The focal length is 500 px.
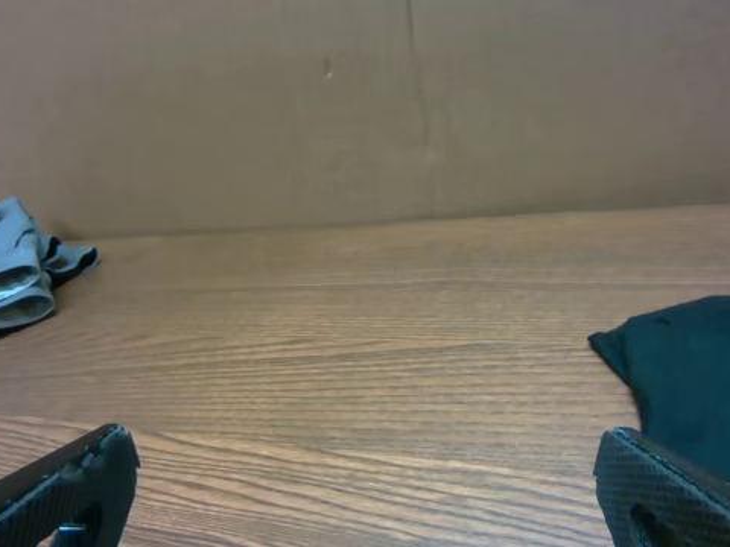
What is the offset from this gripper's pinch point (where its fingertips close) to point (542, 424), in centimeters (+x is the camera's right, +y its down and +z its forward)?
(11.5, 6.4, 22.5)

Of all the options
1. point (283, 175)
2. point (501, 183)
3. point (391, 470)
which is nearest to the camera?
point (391, 470)

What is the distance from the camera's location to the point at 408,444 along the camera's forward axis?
0.326 metres

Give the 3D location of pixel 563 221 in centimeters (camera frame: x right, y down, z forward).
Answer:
(23.0, -6.1, 56.9)

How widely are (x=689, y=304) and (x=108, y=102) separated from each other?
708mm

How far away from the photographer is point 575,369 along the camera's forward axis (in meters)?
0.357

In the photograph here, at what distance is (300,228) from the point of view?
2.283ft

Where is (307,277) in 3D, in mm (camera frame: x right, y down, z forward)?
(-64, 4, 561)

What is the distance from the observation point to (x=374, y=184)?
0.631 meters

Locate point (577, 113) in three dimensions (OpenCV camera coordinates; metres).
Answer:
(0.229, -0.173, 0.528)

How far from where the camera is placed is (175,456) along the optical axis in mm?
354

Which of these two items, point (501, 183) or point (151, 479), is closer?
point (151, 479)

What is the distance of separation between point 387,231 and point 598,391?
0.351 metres

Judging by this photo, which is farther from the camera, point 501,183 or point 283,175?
point 283,175

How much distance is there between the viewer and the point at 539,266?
0.491 meters

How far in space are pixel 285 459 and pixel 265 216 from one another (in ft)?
1.416

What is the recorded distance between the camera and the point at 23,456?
381 mm

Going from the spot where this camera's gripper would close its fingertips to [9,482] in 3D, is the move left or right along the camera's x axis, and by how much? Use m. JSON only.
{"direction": "left", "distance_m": 0.049}

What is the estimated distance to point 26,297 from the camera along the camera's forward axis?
0.562 metres

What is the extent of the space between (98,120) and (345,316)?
0.484 m

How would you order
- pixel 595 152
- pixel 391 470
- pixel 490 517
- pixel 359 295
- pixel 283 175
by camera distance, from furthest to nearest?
1. pixel 283 175
2. pixel 595 152
3. pixel 359 295
4. pixel 391 470
5. pixel 490 517

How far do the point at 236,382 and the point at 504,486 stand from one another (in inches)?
9.16

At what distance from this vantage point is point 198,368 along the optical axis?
1.454ft

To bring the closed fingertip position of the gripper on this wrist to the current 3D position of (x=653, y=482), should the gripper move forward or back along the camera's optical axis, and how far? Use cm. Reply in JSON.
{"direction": "back", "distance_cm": 1.8}

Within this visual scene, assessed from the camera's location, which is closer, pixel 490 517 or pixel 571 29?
pixel 490 517

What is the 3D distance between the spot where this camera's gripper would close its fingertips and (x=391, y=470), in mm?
234

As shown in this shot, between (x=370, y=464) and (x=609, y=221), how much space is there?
0.399 meters
